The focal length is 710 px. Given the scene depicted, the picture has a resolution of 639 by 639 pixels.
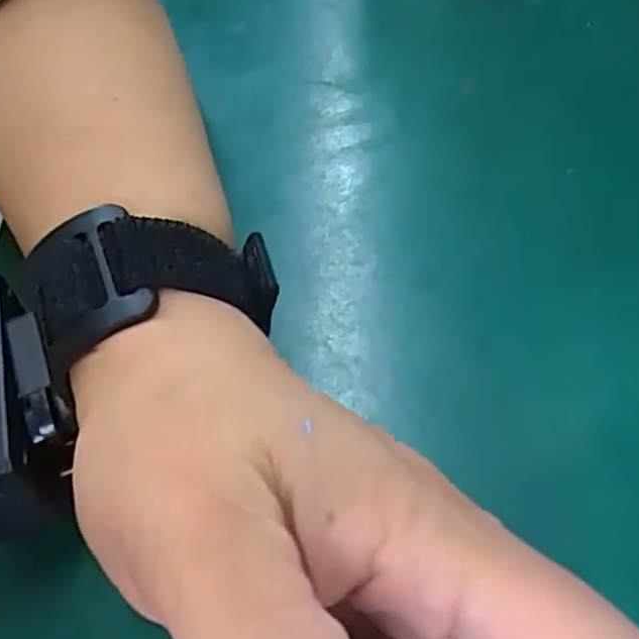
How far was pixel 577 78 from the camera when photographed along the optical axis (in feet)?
0.980

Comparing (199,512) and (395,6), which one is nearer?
(199,512)

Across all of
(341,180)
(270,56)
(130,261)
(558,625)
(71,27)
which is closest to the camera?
(558,625)

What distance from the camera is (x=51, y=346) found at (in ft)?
0.526

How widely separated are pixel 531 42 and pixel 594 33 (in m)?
0.027

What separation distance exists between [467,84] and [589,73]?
0.052 m

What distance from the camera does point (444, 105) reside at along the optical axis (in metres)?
0.295

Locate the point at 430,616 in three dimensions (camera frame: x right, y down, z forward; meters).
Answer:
(0.018, 0.047, 0.116)

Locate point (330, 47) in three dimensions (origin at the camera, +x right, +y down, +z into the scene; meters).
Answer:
(0.005, -0.118, 0.299)

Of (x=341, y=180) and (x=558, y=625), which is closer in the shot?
(x=558, y=625)

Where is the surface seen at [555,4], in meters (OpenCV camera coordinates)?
(0.107, -0.143, 0.309)

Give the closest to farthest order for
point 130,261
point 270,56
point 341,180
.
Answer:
point 130,261 < point 341,180 < point 270,56

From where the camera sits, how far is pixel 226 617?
0.102 m

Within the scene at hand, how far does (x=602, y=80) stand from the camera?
11.69 inches

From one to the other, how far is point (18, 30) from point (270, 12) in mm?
135

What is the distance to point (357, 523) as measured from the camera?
0.385 feet

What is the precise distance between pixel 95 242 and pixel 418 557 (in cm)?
10.1

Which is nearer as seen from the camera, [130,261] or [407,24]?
[130,261]

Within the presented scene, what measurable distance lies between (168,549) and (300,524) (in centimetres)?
2.1

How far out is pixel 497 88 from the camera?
0.303m

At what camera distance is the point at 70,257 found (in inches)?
6.51

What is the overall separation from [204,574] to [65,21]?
0.565ft

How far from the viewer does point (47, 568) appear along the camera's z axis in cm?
21.7
